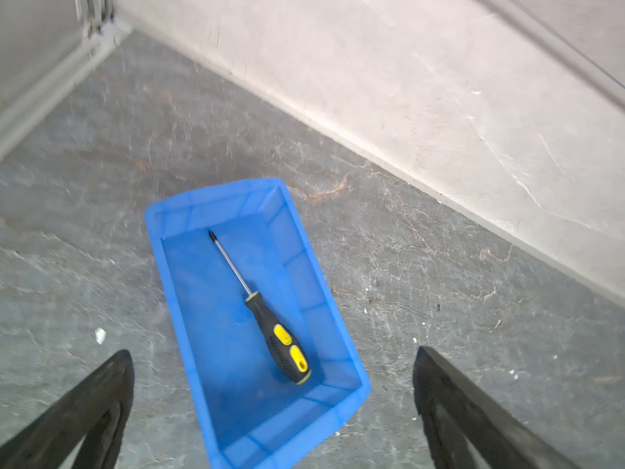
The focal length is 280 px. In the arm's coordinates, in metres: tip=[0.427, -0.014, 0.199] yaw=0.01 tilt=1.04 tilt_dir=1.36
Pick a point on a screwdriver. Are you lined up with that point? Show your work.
Screwdriver: at (285, 349)
Going straight down, the gripper lands at: (196, 383)
Gap right in the picture: about 0.073 m
Gap up in the picture: about 0.024 m
Picture right, in the arm's axes = (cos(yaw), sin(yaw)) = (cos(0.01), sin(0.01)) = (1.000, 0.010)
Picture up, in the arm's axes = (-sin(yaw), cos(yaw)) = (-0.010, 1.000)
Move = gap right * picture right + gap up * picture up = 0.073 * (1.000, 0.010) + 0.024 * (-0.010, 1.000) = (0.073, 0.025) m
Target = tip + move = (0.427, -0.014) + (0.073, 0.025) = (0.500, 0.011) m
Length of the move = sqrt(0.073^2 + 0.025^2) = 0.077 m
Lined up (within 0.02 m)? 0.077 >= 0.02, so no
